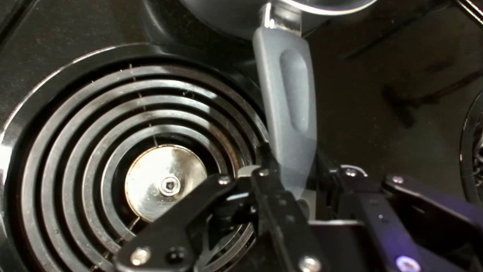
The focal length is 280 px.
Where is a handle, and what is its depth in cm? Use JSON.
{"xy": [280, 48], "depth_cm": 16.3}
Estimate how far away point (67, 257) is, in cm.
18.4
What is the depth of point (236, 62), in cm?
25.4
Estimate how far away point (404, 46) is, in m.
0.329
